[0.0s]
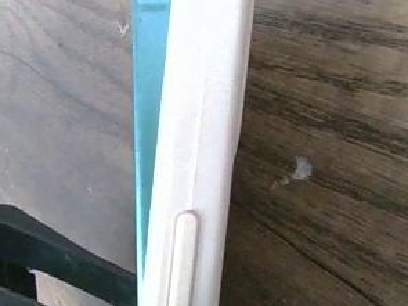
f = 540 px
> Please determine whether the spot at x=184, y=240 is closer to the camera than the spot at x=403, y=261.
Yes.
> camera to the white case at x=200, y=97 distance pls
It's about 0.077 m away.
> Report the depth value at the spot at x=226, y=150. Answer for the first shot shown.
The spot at x=226, y=150 sits about 0.078 m away.
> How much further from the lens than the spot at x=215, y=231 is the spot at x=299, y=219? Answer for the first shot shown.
Around 0.043 m, I think.
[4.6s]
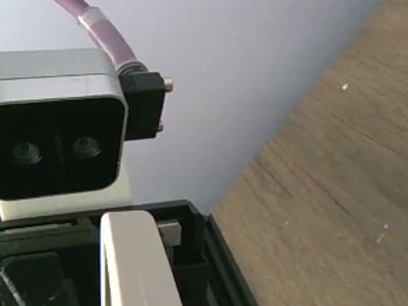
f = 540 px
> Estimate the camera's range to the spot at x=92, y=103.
About 0.153 m.
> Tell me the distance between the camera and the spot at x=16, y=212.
0.185 m.
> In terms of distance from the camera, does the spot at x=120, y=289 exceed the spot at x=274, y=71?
No.
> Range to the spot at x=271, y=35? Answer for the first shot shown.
0.129 m from the camera.
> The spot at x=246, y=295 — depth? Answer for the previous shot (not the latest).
Approximately 0.133 m.
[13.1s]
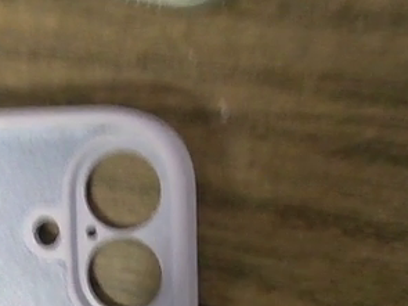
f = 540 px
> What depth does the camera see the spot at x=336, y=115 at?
Roughly 0.104 m from the viewpoint.
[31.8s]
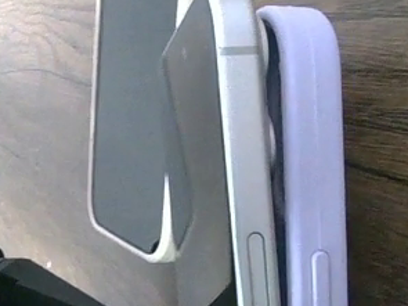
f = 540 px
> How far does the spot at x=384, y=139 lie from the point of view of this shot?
The depth is 0.117 m.
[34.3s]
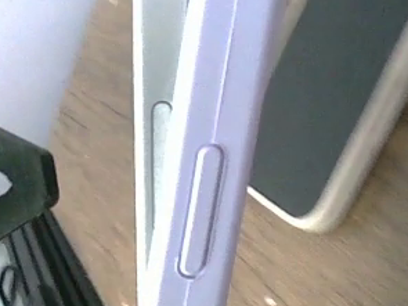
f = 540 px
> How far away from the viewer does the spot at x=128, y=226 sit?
The spot at x=128, y=226 sits about 0.369 m away.
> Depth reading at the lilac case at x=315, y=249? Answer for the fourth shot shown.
Estimated at 0.095 m.
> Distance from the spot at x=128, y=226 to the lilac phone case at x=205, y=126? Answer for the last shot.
It comes to 0.309 m.
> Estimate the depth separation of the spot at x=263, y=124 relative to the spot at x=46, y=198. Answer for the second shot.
About 0.527 m further away.
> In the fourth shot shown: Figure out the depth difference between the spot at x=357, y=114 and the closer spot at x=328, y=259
0.029 m more distance.
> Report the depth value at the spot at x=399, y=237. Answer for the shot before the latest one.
Looks like 0.112 m.
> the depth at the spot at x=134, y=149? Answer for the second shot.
It's about 0.687 m away.
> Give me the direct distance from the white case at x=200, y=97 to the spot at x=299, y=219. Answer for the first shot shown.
My estimate is 0.053 m.
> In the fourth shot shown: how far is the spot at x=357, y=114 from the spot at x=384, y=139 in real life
The distance is about 0.009 m.
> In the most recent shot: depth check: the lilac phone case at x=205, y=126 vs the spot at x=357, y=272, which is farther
The spot at x=357, y=272, it's more distant.
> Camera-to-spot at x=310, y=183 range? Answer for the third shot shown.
Roughly 0.105 m from the viewpoint.
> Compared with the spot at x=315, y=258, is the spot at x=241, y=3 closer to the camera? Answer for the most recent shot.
Yes.
